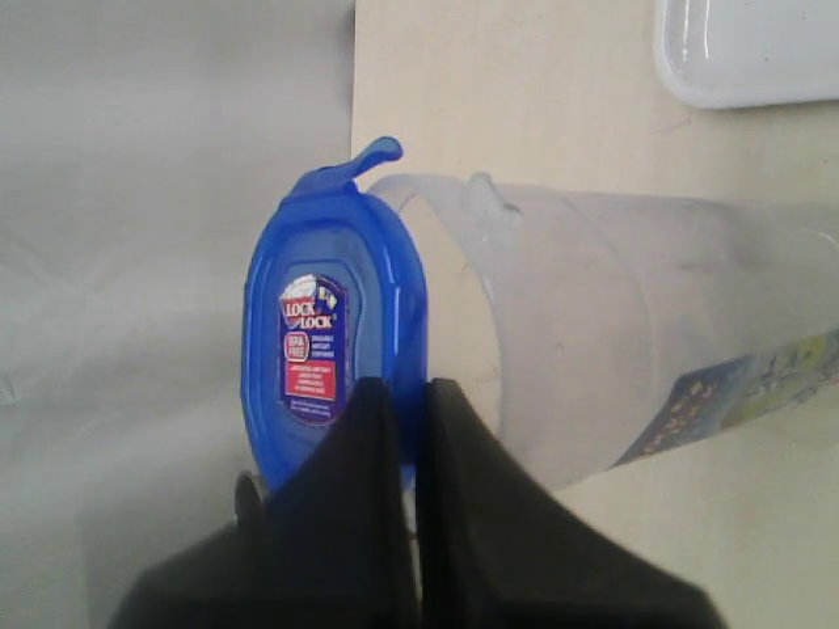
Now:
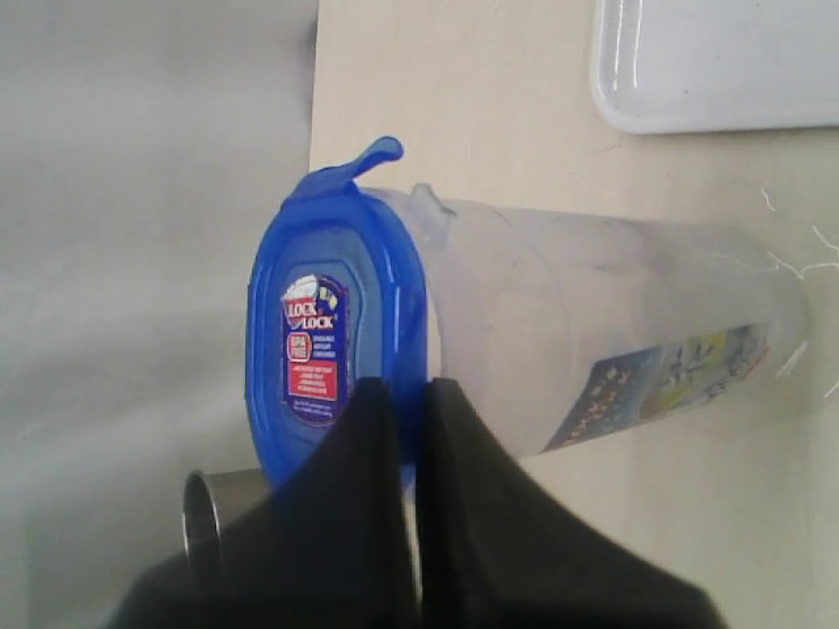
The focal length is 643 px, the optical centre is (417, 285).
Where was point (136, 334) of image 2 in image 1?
[184, 334]
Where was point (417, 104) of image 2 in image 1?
[461, 88]
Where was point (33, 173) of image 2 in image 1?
[77, 175]
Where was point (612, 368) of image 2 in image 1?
[697, 383]
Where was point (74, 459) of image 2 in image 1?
[126, 459]
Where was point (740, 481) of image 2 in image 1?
[834, 494]
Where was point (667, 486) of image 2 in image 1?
[749, 497]
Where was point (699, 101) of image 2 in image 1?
[781, 70]
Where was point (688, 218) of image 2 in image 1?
[771, 201]
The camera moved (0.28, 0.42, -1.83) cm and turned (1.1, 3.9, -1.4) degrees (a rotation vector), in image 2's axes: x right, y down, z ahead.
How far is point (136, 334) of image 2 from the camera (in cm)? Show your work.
Match in image 1: (184, 334)
Lens distortion: small
Corrected for the turn = (184, 334) rotated by (-1.1, -3.9, 1.4) degrees = (131, 342)
Disparity in y = 342 - 334 = 8 px, too small to triangulate
Estimated depth ≈ 53.5 cm
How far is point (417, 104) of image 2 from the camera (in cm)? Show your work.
Match in image 1: (461, 88)
Lens distortion: small
Corrected for the turn = (461, 88) rotated by (-1.1, -3.9, 1.4) degrees = (422, 103)
Disparity in x = 422 - 417 = 5 px, too small to triangulate
Estimated depth ≈ 43.9 cm
